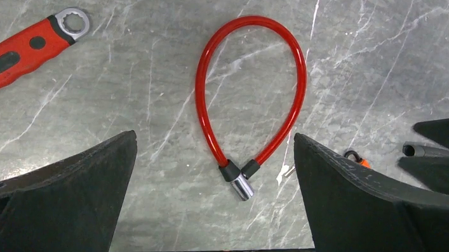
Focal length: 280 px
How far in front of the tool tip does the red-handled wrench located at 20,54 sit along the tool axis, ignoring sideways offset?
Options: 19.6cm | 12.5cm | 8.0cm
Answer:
12.5cm
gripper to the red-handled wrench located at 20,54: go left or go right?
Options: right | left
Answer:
left
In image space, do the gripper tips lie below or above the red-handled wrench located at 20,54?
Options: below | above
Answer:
below
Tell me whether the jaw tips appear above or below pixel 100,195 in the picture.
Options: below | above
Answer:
above
